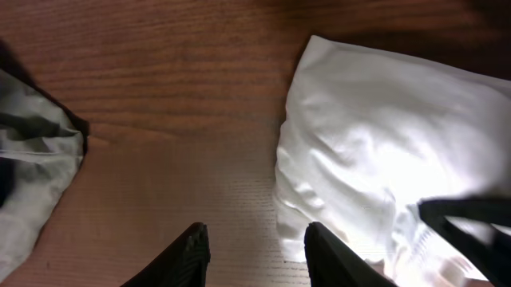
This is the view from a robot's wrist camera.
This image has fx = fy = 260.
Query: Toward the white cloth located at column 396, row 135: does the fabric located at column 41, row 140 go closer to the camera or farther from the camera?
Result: closer
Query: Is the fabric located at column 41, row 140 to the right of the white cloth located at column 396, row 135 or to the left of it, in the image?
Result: left
